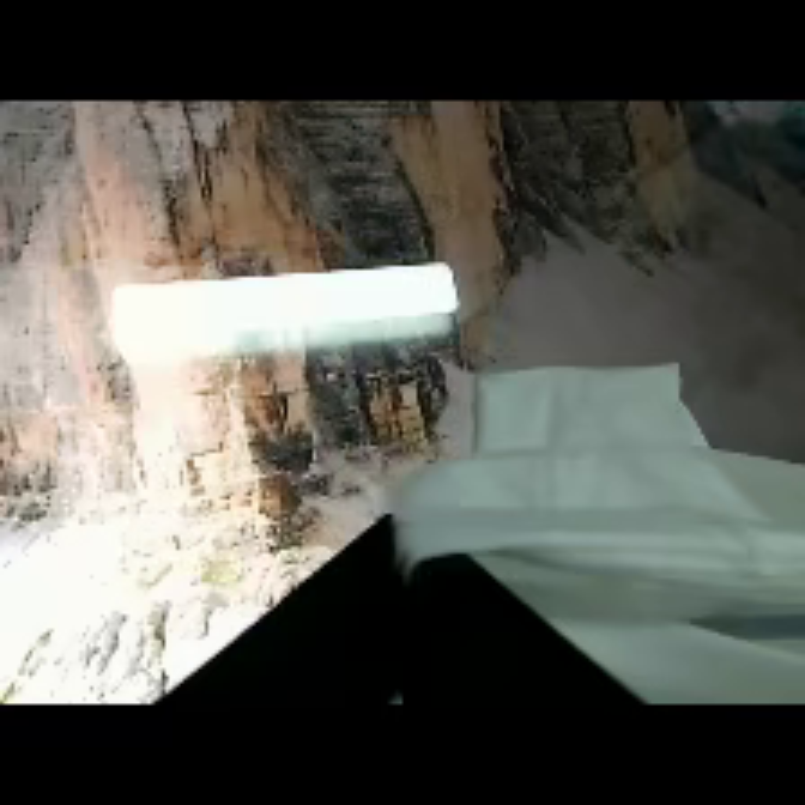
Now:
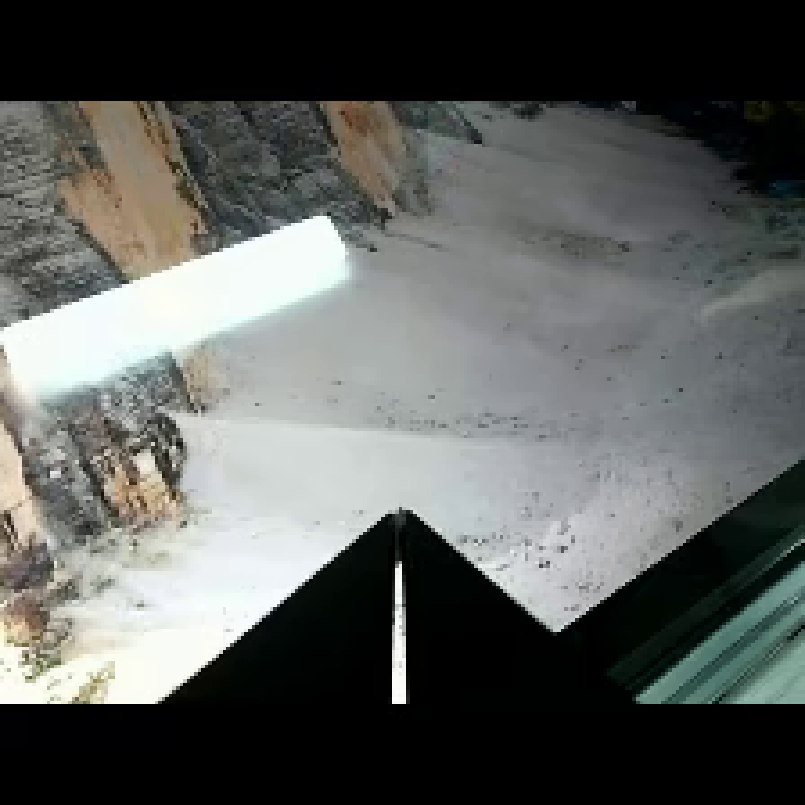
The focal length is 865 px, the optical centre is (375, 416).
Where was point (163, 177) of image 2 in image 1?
[480, 148]
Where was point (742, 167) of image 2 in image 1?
out of view
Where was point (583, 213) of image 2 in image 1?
out of view
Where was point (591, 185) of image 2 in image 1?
out of view
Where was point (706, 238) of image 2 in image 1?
out of view
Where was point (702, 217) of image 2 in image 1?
out of view
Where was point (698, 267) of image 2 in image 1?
out of view
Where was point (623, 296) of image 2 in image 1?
out of view
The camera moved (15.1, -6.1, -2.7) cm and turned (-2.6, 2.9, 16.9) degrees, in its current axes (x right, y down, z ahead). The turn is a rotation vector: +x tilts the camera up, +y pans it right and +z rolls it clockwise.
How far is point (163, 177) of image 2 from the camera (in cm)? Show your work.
In image 1: (480, 148)
Lens distortion: small
Corrected for the turn = (480, 148) rotated by (2.6, -2.9, -16.9) degrees = (349, 93)
Parallax in x = 349 - 163 = 186 px
Pixels from centre = 349 - 375 = -26 px
Depth = (focal length · move right - pixels from centre · move ahead) / parallax = (865 · 15.1 - (-26) · (-2.7)) / 186 = (13061.5 - 70.2) / 186 = 12991.3 / 186 = 69.8 cm
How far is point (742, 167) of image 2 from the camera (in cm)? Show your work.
In image 1: out of view, so can't triangulate
Depth by eye ≈ 89.9 cm
